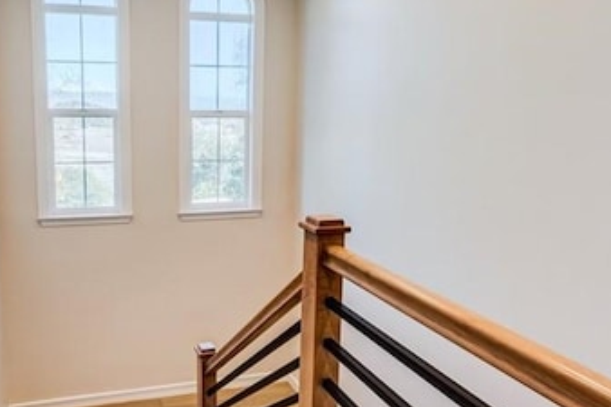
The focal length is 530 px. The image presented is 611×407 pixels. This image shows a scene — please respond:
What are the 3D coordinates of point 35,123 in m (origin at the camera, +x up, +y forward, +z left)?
(0.58, 3.55, 1.96)

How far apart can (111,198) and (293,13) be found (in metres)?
2.07

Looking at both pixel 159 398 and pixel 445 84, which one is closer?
pixel 445 84

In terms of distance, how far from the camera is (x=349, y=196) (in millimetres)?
3628

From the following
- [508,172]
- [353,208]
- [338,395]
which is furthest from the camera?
[353,208]

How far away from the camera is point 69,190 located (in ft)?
12.5

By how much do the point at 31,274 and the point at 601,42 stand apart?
367 cm

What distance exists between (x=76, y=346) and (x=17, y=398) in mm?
583

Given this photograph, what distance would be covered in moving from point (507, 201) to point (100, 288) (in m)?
2.97

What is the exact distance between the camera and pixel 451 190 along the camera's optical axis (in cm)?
270

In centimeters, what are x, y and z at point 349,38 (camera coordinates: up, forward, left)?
(108, 350, -27)

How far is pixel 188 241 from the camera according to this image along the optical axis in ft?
13.8

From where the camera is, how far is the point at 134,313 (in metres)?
4.11

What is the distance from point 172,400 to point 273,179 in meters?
1.99

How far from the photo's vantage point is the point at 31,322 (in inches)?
149

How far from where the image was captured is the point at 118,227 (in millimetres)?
3940

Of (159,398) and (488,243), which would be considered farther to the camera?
(159,398)

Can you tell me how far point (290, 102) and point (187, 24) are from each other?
3.40ft

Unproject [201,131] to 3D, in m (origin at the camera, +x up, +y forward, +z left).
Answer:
(0.59, 4.14, 0.85)

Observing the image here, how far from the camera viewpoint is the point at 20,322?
3.74 m

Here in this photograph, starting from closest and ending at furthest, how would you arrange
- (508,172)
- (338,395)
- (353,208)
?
(338,395) → (508,172) → (353,208)

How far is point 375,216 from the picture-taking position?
3.34 metres

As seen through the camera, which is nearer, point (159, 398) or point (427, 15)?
point (427, 15)
